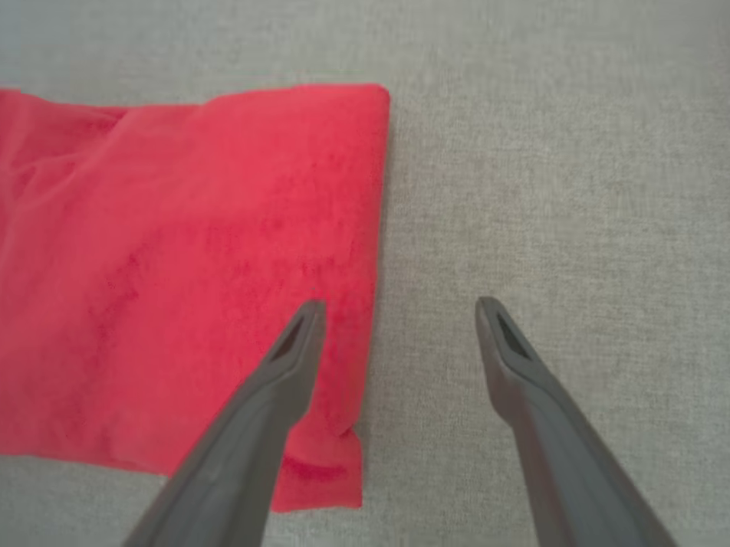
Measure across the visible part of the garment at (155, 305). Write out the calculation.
Actual span ≈ 14.9 cm
Edges: (155, 106), (155, 472)
Span in the image = 472 − 106 = 366 px
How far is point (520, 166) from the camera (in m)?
0.164
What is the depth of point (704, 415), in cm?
14.2
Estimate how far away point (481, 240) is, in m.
0.159
